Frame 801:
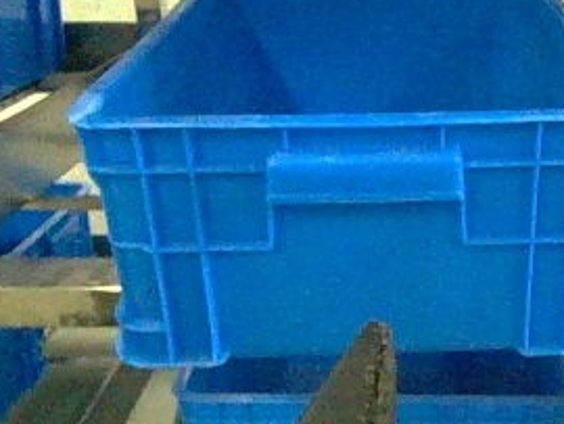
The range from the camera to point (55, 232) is 1356 mm.
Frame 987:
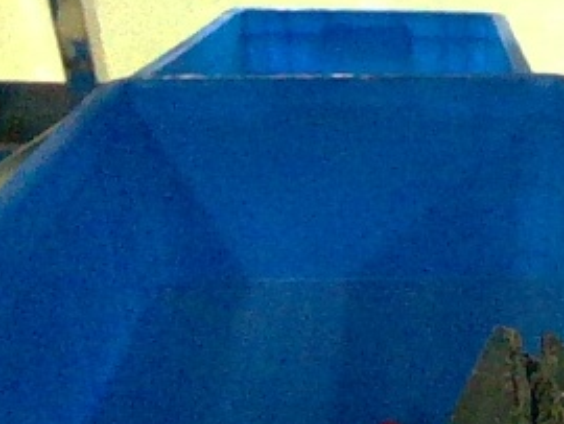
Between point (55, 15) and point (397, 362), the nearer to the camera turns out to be point (397, 362).
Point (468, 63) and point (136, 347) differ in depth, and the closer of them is point (136, 347).
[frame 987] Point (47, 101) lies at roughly 1077 mm from the camera.
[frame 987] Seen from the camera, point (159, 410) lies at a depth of 526 mm.
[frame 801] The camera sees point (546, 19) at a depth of 668 mm.
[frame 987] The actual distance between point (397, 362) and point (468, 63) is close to 525 mm.
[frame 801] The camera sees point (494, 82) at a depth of 809 mm.
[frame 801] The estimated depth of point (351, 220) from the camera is 469 mm.
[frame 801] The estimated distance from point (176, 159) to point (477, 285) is 185 mm.
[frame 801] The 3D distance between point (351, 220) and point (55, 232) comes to 964 mm.
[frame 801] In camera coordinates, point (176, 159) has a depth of 464 mm.
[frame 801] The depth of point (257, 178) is 462 mm.
